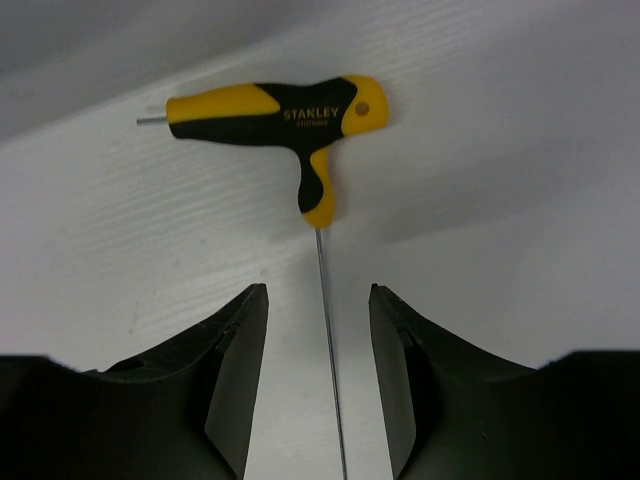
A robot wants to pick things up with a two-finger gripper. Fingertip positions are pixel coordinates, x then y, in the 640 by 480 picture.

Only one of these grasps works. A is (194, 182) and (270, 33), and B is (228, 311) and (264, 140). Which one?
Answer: A

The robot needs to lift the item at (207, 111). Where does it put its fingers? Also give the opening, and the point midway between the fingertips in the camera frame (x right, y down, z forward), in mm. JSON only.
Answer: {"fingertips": [[268, 228], [377, 37]], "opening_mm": 80, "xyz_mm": [1, -36, 146]}

